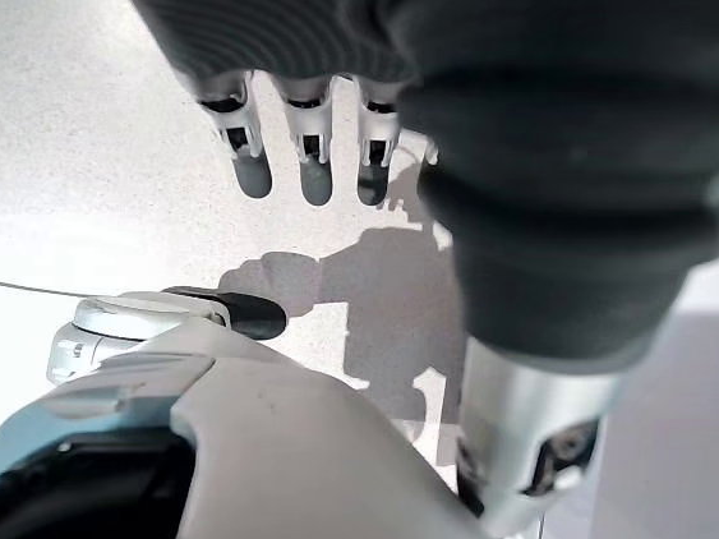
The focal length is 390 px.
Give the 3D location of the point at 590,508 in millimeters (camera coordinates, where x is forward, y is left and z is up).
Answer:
(523, -311, -324)

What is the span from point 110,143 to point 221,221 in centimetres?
19.6

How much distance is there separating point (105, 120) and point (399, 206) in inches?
20.10

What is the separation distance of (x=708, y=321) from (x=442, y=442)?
478mm

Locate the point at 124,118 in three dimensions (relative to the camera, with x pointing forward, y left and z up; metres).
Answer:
(0.627, 0.371, 0.236)

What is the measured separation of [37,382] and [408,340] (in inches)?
24.13

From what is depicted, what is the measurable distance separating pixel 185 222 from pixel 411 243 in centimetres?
41.4

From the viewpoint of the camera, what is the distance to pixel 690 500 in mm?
423

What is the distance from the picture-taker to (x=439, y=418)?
2.534 feet

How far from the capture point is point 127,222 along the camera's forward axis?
1.999 feet

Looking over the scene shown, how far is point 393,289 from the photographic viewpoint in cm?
76.1

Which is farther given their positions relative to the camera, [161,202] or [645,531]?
[161,202]

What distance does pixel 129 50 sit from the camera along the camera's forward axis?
2.100 feet

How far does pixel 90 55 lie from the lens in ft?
2.032

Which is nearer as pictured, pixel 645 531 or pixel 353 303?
pixel 645 531

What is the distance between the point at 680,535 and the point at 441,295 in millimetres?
476

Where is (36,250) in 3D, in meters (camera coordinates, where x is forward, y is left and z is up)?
(0.562, 0.478, 0.027)

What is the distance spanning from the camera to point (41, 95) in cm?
58.9

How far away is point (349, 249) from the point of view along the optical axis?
2.431 feet

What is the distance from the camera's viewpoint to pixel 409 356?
0.762 metres

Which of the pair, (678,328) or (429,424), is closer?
(678,328)
